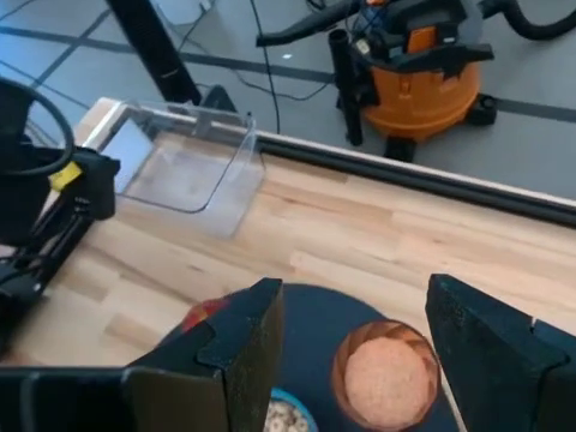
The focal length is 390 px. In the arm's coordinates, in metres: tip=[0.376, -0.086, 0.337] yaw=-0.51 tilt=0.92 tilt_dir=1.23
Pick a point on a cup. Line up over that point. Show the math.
Cup: at (387, 378)
Spot straight below the gripper: (404, 394)
Offset right in the image ≈ -0.013 m
Offset up in the image ≈ 0.012 m
Image right, in the arm's axes = (cos(yaw), sin(yaw)) = (cos(-0.51), sin(-0.51)) = (0.873, -0.488)
Image up, in the arm's axes = (-sin(yaw), cos(yaw)) = (0.488, 0.873)
Move = offset right · image right + offset up · image up = -0.013 · (0.873, -0.488) + 0.012 · (0.488, 0.873) = (-0.005, 0.017) m
Target = tip + move = (0.376, -0.086) + (-0.005, 0.017) = (0.371, -0.069) m
Distance to move = √((-0.005)² + 0.017²) = 0.018 m
Lined up before moving (within 0.02 m)? 0.018 < 0.02, so yes
